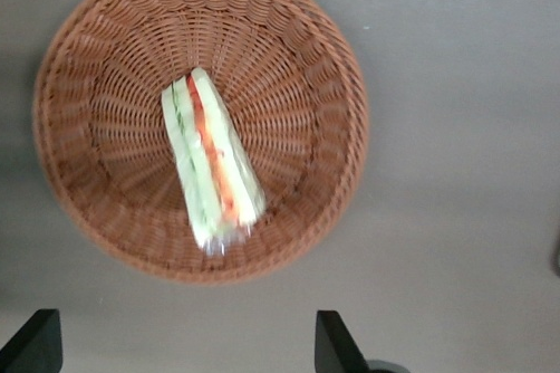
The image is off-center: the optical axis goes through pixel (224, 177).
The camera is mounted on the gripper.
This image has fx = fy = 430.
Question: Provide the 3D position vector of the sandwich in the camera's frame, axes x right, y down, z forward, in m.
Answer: (-0.011, -0.016, 0.347)

